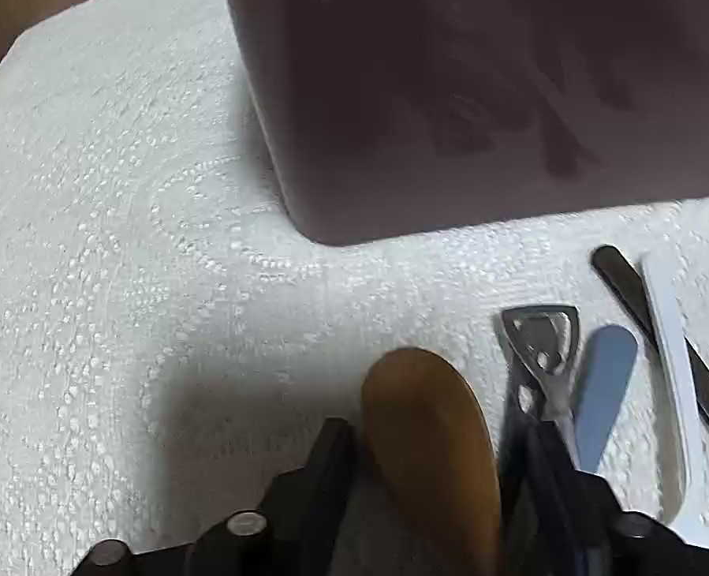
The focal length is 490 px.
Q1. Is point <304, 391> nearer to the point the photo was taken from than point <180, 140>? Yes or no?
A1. yes

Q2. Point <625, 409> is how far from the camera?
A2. about 12.3 cm

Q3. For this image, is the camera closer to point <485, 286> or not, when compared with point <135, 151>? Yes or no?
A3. yes

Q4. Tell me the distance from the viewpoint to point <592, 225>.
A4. about 15.4 cm

